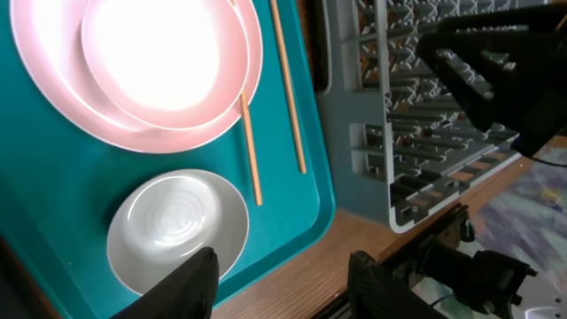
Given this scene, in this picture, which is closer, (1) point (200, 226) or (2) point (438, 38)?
(2) point (438, 38)

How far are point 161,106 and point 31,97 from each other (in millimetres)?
91

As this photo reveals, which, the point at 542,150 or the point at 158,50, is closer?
the point at 158,50

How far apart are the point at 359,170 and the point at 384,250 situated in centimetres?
20.3

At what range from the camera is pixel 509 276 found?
391mm

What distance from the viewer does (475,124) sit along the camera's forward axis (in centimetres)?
20.4

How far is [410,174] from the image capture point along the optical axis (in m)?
0.419

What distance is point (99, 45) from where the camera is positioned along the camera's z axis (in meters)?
0.213

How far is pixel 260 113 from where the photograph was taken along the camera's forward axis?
12.51 inches

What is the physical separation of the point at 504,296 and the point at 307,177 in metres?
0.306

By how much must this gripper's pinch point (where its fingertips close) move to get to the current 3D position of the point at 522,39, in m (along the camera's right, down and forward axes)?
(0.145, -0.107, 0.077)

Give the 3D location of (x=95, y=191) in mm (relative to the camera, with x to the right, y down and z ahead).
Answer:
(-165, 28, 249)

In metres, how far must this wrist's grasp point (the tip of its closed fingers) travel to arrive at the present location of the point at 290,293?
0.327

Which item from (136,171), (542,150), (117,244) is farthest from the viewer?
(542,150)

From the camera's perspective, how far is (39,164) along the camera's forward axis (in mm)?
225

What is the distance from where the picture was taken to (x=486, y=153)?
45.2 cm

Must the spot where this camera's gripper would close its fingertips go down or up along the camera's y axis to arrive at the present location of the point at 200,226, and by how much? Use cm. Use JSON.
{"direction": "down", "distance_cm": 3.6}

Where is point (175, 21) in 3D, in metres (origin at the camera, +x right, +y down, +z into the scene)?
(-0.095, -0.121, 0.250)

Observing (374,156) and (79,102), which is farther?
(374,156)

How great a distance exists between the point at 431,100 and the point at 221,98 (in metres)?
0.331

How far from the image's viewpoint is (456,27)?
229 millimetres

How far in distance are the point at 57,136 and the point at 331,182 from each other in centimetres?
28.9

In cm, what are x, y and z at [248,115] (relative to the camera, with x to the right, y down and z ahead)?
(-3.5, -4.3, 27.8)

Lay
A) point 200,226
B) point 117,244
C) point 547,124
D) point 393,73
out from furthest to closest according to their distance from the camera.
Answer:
point 393,73 → point 200,226 → point 117,244 → point 547,124

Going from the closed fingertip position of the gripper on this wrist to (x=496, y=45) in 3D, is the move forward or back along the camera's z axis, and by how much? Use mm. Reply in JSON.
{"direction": "forward", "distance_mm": 88}

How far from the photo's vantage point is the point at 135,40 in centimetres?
23.8

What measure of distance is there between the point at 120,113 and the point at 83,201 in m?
0.083
